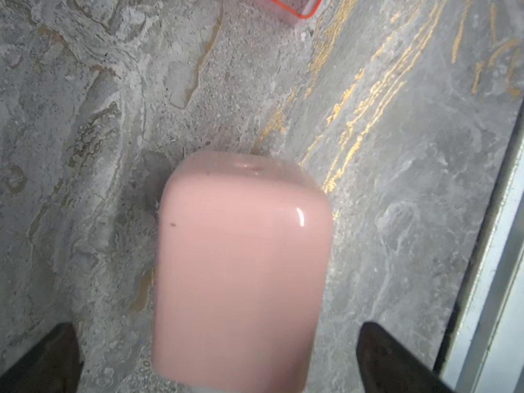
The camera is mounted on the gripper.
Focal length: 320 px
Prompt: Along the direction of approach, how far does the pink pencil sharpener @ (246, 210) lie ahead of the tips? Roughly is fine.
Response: 13 millimetres or so.

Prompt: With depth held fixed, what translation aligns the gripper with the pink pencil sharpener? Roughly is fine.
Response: That's 8 millimetres to the right and 35 millimetres up.

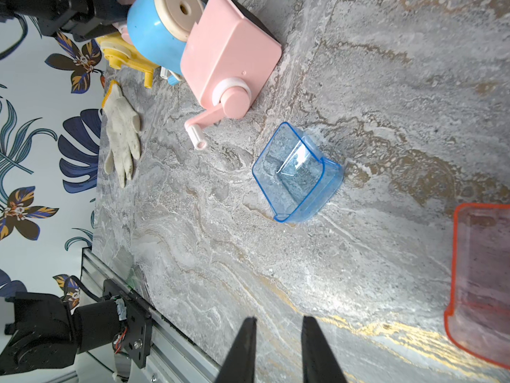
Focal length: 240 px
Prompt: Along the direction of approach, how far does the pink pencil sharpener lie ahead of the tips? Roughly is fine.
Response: 158 millimetres or so.

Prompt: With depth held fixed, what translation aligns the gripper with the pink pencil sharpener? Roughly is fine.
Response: That's 43 millimetres to the left and 91 millimetres up.

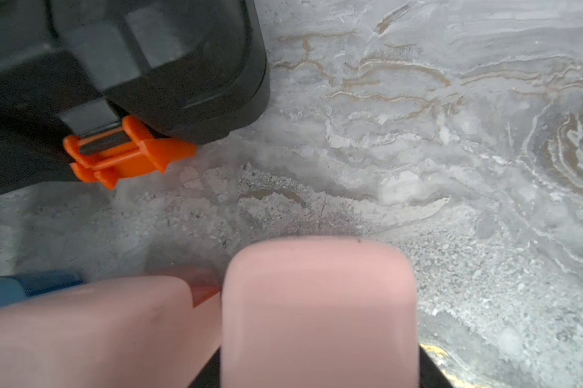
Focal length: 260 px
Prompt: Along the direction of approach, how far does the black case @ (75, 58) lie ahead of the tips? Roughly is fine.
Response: 30 millimetres or so.

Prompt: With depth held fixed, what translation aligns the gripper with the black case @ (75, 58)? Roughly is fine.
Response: That's 79 millimetres to the left and 90 millimetres up.

